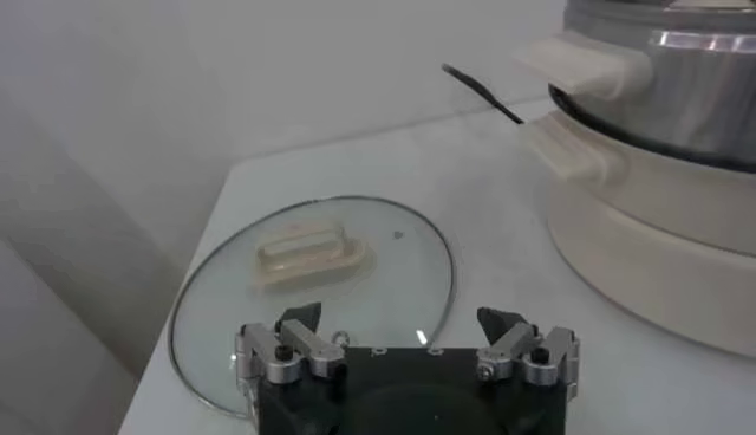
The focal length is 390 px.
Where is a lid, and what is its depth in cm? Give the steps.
Pixel: (350, 253)
Edge pixels: (169, 348), (445, 243)
Size in the image = √((445 - 169)² + (348 - 243)²) = 295 px
True size ≈ 28.1 cm
Depth = focal length · true size / size in the image = 390 · 28.1 / 295 = 37.1 cm
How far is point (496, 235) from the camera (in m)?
0.410
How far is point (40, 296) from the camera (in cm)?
56.1
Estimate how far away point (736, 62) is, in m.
0.192
